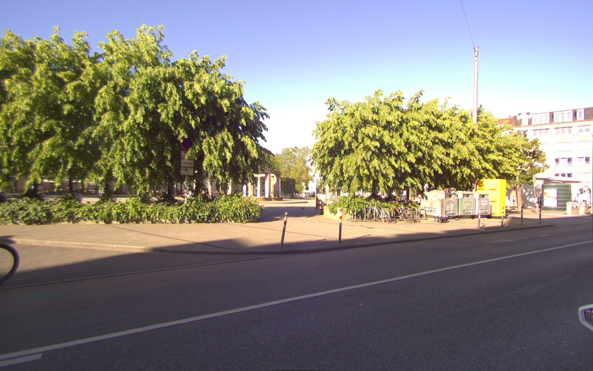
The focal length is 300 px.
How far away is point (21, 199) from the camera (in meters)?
12.1

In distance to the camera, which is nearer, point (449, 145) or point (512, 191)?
point (449, 145)

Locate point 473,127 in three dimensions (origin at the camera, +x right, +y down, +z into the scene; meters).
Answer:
(10.83, -3.57, 18.79)

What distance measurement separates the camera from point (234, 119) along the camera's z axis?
1411 cm

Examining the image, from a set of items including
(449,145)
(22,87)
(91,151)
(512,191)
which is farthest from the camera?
(512,191)

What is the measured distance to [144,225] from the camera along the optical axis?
39.2ft

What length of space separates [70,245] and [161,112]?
555 cm

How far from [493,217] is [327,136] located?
11.0 metres

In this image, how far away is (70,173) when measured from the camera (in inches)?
501

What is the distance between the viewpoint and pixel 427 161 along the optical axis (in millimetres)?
17623

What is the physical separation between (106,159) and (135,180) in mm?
1326

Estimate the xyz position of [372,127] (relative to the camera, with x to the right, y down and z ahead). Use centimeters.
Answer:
(373, -295, 1546)

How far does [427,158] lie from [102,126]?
16187mm

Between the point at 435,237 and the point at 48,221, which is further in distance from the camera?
the point at 48,221

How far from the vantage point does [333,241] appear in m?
9.49

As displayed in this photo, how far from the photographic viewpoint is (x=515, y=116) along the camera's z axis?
2877 inches

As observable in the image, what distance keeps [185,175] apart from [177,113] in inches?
105

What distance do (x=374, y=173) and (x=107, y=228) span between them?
11937 mm

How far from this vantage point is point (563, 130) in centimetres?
6856

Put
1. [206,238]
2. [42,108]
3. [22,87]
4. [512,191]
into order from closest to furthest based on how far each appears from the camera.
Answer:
1. [206,238]
2. [22,87]
3. [42,108]
4. [512,191]

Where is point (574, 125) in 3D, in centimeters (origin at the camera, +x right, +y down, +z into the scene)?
(5782, -1252, 6381)

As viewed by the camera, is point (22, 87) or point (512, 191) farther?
point (512, 191)

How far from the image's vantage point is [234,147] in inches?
550
